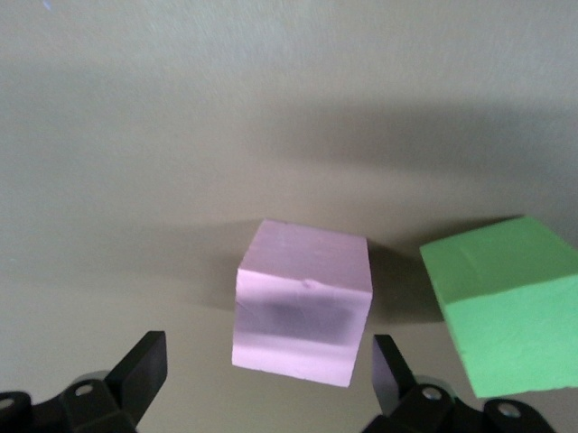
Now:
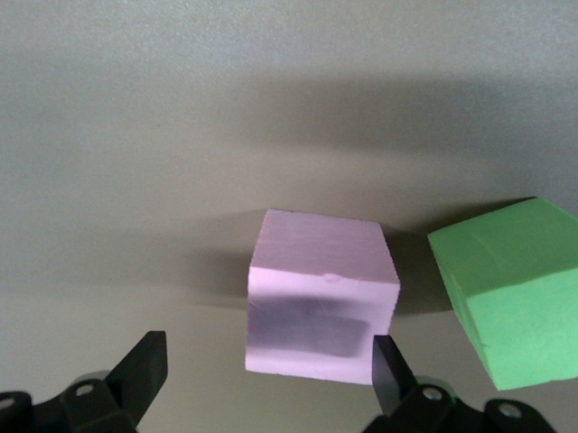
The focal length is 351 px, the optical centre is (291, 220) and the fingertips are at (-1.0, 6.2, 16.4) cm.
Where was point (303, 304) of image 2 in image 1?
[284, 306]
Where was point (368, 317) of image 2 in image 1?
[342, 321]
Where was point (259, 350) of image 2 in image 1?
[245, 347]
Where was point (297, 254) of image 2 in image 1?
[283, 261]
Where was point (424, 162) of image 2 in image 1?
[416, 179]
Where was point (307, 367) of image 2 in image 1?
[288, 366]
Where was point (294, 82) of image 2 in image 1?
[298, 101]
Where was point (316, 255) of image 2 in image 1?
[300, 263]
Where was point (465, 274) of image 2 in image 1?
[447, 284]
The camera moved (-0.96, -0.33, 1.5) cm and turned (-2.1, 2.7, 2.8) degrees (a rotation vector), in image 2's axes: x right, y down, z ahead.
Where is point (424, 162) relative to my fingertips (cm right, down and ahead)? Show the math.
In image 1: (416, 179)
Lens distortion: small
With the camera's turn undone = (416, 179) rotated by (2.1, -2.7, -2.8) degrees = (396, 161)
Disparity in x = 396 - 424 = -28 px
Pixels from centre = 396 - 291 = 105 px
Depth = (focal length · move right - pixels from centre · move ahead) / disparity = (351 · (-0.96) - 105 · 1.5) / (-28) = (-336.96 - 157.5) / (-28) = -494.46 / (-28) = 17.7 cm
Right of the camera = (x - centre x) · depth / focal length = (424 - 291) · 17.7 / 351 = 6.7 cm
Down from the camera = (y - centre y) · depth / focal length = (162 - 220) · 17.7 / 351 = -2.9 cm
Offset = (right, down, depth) - fingertips = (6.7, -2.9, 17.7) - (-1.0, 6.2, 16.4) = (7.7, -9.1, 1.3) cm
Would the fingertips close on that exact spot? no
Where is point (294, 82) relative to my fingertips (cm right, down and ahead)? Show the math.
In image 1: (298, 101)
Lens distortion: small
With the camera's turn undone = (298, 101) rotated by (2.1, -2.7, -2.8) degrees = (275, 87)
Disparity in x = 275 - 294 = -19 px
Pixels from centre = 275 - 291 = -16 px
Depth = (focal length · move right - pixels from centre · move ahead) / disparity = (351 · (-0.96) - (-16) · 1.5) / (-19) = (-336.96 - (-24)) / (-19) = -312.96 / (-19) = 16.5 cm
Right of the camera = (x - centre x) · depth / focal length = (294 - 291) · 16.5 / 351 = 0.1 cm
Down from the camera = (y - centre y) · depth / focal length = (82 - 220) · 16.5 / 351 = -6.5 cm
Offset = (right, down, depth) - fingertips = (0.1, -6.5, 16.5) - (-1.0, 6.2, 16.4) = (1.1, -12.7, 0.1) cm
Would the fingertips close on that exact spot? no
